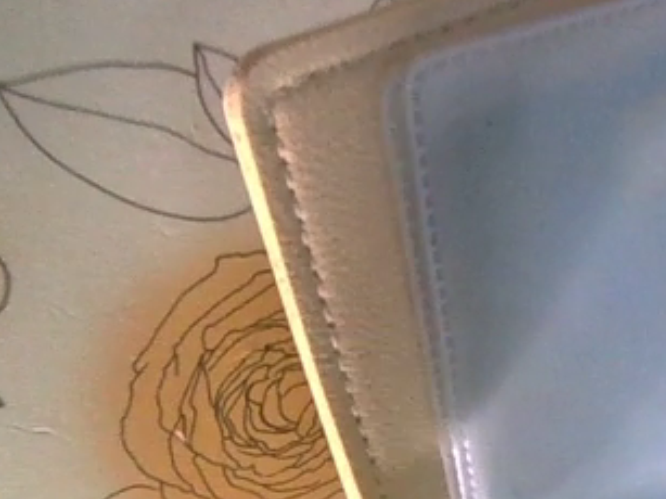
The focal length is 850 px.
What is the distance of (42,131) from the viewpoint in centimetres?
7.9

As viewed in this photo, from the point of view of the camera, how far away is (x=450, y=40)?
81 millimetres

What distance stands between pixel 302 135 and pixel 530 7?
0.086ft

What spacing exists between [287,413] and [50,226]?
1.31 inches

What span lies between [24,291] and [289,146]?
2.9 cm

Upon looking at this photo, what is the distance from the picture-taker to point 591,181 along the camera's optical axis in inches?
3.55

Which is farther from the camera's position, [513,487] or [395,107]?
[513,487]

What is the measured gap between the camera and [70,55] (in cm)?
7.8

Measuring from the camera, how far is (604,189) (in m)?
0.091

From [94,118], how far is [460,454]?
54 mm

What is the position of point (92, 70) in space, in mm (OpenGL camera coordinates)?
(-21, 16, -79)

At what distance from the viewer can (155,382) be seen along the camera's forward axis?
9.0cm

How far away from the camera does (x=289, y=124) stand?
8.0 cm

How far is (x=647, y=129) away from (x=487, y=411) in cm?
3.6

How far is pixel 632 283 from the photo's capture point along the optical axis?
0.320 ft

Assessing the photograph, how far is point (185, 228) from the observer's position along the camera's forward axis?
8.7 centimetres

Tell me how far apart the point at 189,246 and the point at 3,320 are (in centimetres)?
1.9

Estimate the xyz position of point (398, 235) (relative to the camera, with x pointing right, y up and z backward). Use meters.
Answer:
(0.007, 0.001, -0.085)

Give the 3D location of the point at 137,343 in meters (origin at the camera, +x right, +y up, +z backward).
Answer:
(-0.020, -0.010, -0.088)
